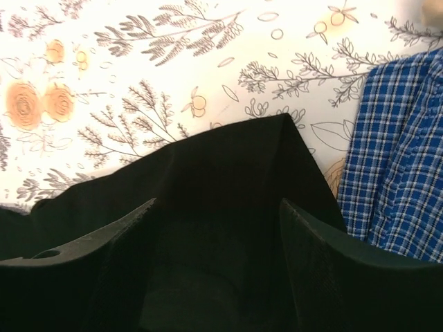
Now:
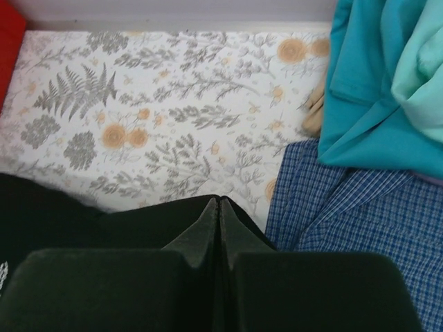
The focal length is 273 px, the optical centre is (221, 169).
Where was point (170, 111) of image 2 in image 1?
[98, 34]
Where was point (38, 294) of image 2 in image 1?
on the gripper
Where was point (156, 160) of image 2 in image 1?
[99, 143]
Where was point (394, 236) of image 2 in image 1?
out of view
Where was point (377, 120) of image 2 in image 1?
out of view
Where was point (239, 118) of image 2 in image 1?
[241, 22]
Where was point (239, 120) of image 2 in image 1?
[240, 25]
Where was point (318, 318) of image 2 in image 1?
on the gripper
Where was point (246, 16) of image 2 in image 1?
out of view
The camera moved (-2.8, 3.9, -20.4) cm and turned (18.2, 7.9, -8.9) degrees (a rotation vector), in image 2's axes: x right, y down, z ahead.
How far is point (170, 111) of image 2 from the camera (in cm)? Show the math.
In image 1: (98, 34)
Lens distortion: small
With the camera's turn undone = (98, 34) rotated by (-18.2, -7.9, 8.9) degrees = (82, 106)
Shift in x = 82 - 170 = -88 px
Pixels from centre = 82 - 221 = -139 px
Depth = (focal length * move right - pixels from centre * move ahead) / shift = (273 * (-2.8) - (-139) * (-20.4)) / (-88) = (-764.4 - 2835.6) / (-88) = -3600 / (-88) = 40.9 cm
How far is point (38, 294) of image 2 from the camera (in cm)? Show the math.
In image 1: it moves with the camera, so can't triangulate
Estimated depth ≈ 3.1 cm
